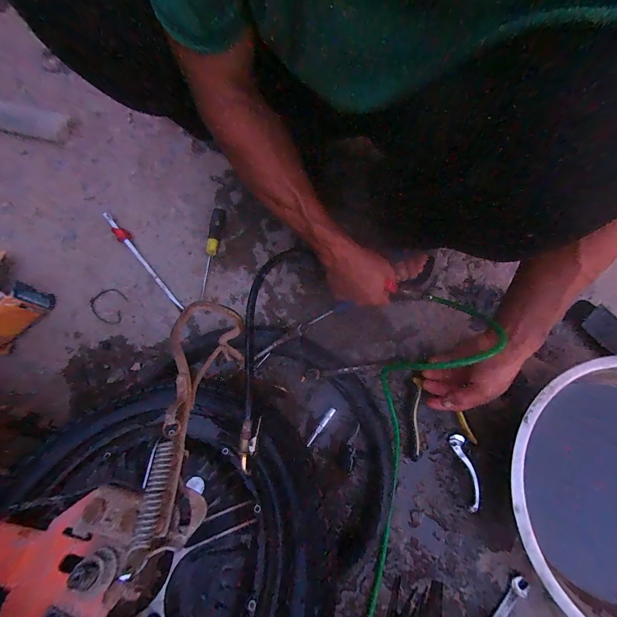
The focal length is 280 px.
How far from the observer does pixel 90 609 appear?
191 mm

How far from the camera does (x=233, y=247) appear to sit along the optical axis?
0.566 metres

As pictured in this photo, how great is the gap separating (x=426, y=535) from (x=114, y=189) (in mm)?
894

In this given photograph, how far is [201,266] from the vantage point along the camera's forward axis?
55.6 cm

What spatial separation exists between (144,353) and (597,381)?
0.802m

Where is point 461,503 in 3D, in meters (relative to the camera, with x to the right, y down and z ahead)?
(0.249, 0.317, 0.450)

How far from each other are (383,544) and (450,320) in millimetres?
392

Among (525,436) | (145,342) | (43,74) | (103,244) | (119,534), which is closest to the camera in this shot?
(119,534)

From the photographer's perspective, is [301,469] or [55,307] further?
[55,307]

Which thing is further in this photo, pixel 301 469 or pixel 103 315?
pixel 103 315

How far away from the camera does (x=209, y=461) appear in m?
0.300

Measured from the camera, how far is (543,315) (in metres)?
0.363

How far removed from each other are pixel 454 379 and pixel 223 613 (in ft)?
1.237

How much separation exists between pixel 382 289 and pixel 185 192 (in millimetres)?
469

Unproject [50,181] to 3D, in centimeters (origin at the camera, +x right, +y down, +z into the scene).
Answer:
(-56.8, -28.0, 60.8)

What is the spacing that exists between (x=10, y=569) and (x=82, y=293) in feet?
1.535

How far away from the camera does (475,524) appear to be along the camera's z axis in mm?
442

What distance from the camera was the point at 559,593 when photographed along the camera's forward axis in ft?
1.113

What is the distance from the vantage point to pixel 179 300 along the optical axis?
537 mm

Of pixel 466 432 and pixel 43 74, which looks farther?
pixel 43 74

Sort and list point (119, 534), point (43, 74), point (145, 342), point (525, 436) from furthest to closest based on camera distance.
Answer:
point (43, 74) > point (145, 342) > point (525, 436) > point (119, 534)

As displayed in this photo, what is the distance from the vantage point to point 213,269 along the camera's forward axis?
553mm

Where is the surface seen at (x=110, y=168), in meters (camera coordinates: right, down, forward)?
(-0.444, -0.315, 0.621)
